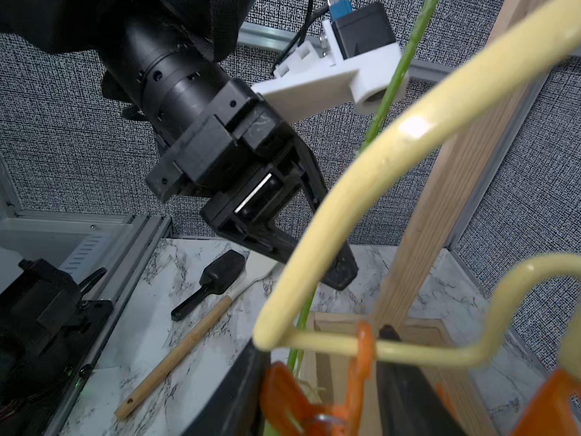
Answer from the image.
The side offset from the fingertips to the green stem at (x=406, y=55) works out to four centimetres to the right.
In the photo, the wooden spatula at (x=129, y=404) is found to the left of the gripper.
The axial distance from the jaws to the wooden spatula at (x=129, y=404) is eleven centimetres.
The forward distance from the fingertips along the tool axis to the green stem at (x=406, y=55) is nine centimetres.
